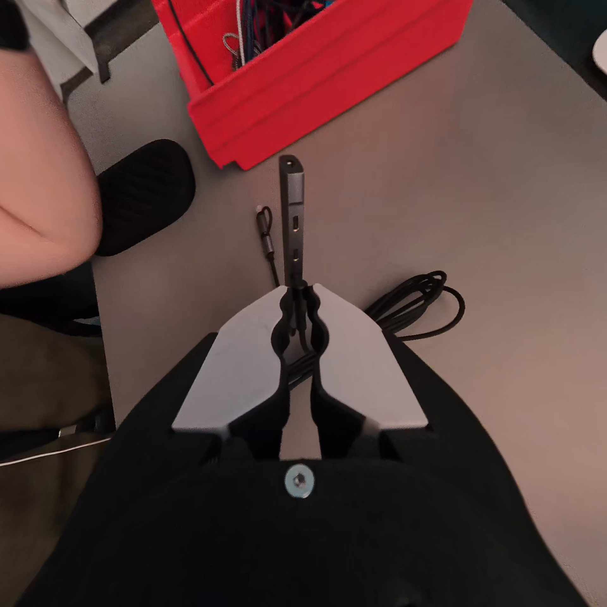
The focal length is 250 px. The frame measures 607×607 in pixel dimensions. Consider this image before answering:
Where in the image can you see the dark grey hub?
(292, 210)

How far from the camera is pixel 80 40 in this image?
5.613ft

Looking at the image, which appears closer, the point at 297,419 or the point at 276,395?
the point at 276,395

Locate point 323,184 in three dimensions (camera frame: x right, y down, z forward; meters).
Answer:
(0.022, -0.132, 0.283)

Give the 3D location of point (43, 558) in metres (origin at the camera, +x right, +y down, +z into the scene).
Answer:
(-0.225, 0.220, 0.220)

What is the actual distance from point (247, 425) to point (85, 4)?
302.2 cm

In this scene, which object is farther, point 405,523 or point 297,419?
point 297,419

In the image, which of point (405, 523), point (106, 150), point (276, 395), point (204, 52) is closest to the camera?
point (405, 523)

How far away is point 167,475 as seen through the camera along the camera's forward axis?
0.055 m

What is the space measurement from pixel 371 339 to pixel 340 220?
0.669ft

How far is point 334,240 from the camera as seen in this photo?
10.51 inches

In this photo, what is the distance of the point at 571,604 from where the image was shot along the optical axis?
0.039 meters

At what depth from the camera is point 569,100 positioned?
22.8cm

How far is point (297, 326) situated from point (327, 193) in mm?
177

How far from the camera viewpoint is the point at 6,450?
0.745 feet

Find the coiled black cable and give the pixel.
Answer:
[420, 302]

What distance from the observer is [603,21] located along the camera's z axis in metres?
0.232

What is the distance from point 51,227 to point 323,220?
0.301m

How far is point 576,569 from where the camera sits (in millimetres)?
172
